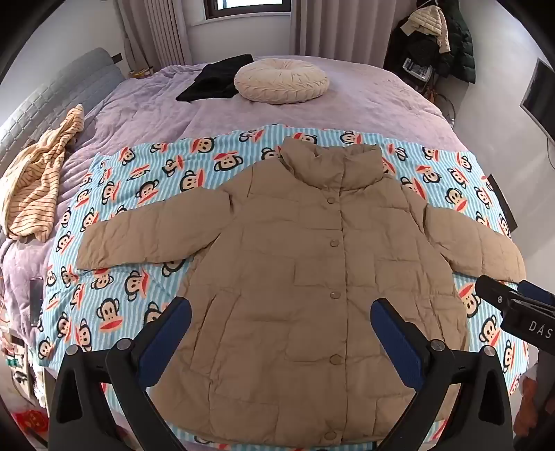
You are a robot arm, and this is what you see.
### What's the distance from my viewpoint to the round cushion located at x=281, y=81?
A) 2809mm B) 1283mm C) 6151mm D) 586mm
D

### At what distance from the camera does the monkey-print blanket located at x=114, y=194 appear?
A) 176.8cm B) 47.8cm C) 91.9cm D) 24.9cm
B

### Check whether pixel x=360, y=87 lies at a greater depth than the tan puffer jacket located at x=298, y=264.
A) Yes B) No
A

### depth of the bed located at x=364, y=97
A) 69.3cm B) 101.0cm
A

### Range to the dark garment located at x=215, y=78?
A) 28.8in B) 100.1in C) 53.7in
A

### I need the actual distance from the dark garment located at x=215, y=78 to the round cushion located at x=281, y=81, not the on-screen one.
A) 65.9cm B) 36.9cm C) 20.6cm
B

